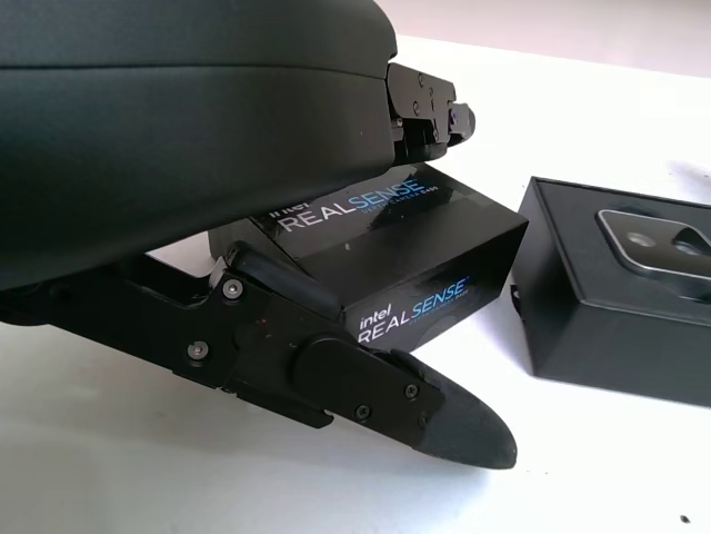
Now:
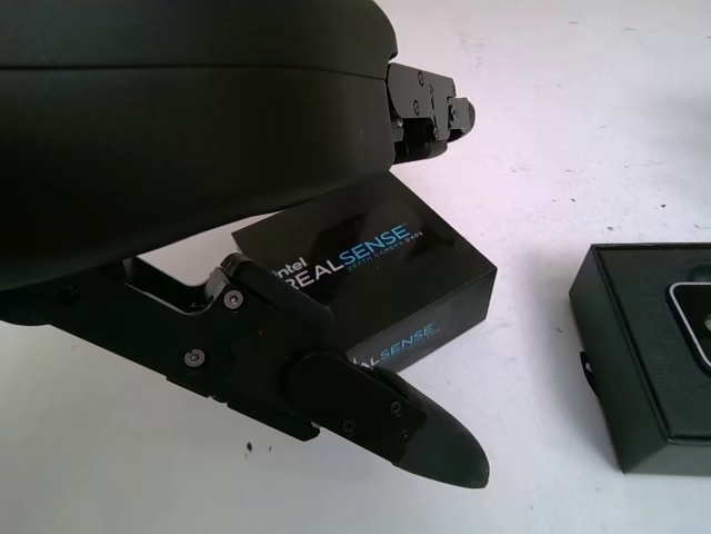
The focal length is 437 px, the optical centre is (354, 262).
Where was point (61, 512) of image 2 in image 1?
out of view
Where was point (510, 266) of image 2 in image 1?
hidden
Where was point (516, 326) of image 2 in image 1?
hidden
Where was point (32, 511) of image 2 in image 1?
out of view
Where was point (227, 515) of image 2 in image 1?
[101, 356]
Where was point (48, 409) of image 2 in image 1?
out of view
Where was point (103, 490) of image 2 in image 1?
out of view
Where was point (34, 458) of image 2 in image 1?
out of view
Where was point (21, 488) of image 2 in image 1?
out of view
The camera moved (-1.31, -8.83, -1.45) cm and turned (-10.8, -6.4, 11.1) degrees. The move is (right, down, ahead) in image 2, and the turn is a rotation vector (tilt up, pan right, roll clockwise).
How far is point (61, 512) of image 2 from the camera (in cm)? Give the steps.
Same point in image 1: out of view, so can't triangulate
Depth by eye ≈ 18.7 cm
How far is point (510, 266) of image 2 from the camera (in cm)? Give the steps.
Same point in image 1: hidden, so can't triangulate
Depth by eye ≈ 24.6 cm
